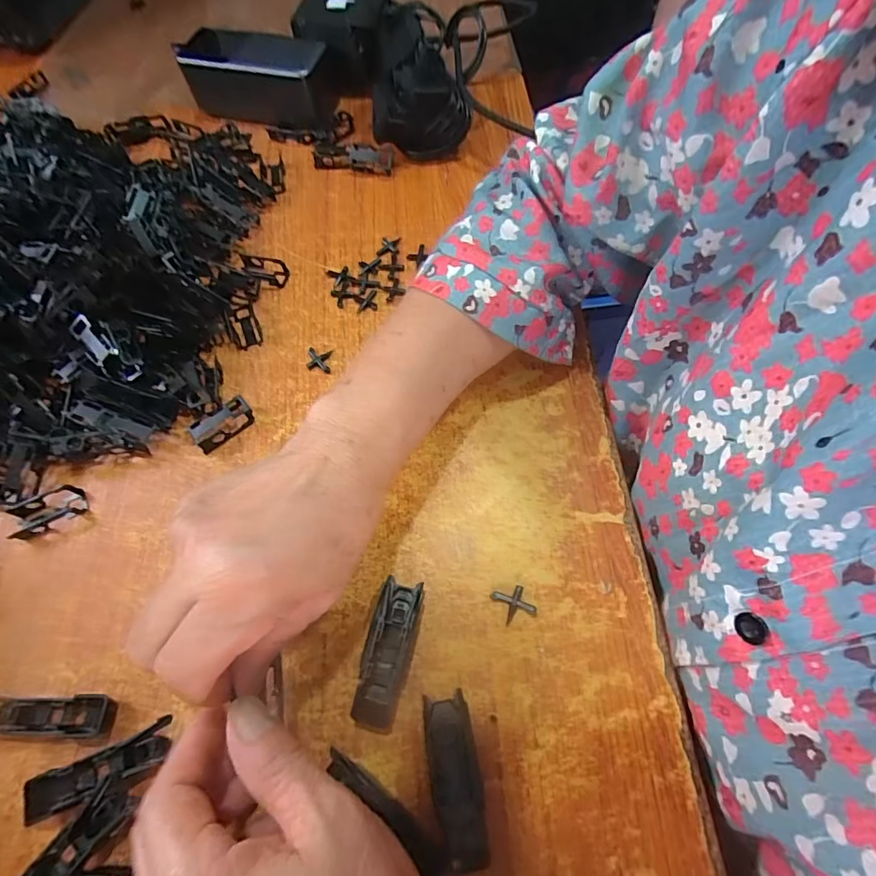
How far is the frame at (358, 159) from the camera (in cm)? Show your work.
Endpoints: (312, 153), (394, 161)
Real span ≈ 7.0 cm
Apparent span = √((394 - 312)² + (161 - 153)²) = 82 px
Focal length ≈ 490 px
Distance = focal length · real span / apparent span = 490 · 7.0 / 82 = 41.8 cm
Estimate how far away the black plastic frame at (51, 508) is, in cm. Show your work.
Endpoints: (8, 535), (89, 503)
Real span ≈ 5.4 cm
Apparent span = √((89 - 8)² + (535 - 503)²) = 87 px
Distance = focal length · real span / apparent span = 490 · 5.4 / 87 = 30.4 cm
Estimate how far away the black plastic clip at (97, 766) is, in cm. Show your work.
Endpoints: (23, 809), (170, 740)
Real span ≈ 7.8 cm
Apparent span = √((170 - 23)² + (809 - 740)²) = 162 px
Distance = focal length · real span / apparent span = 490 · 7.8 / 162 = 23.6 cm
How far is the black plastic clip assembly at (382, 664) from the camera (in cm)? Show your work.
Endpoints: (404, 585), (368, 730)
Real span ≈ 7.6 cm
Apparent span = √((404 - 368)² + (730 - 585)²) = 149 px
Distance = focal length · real span / apparent span = 490 · 7.6 / 149 = 25.0 cm
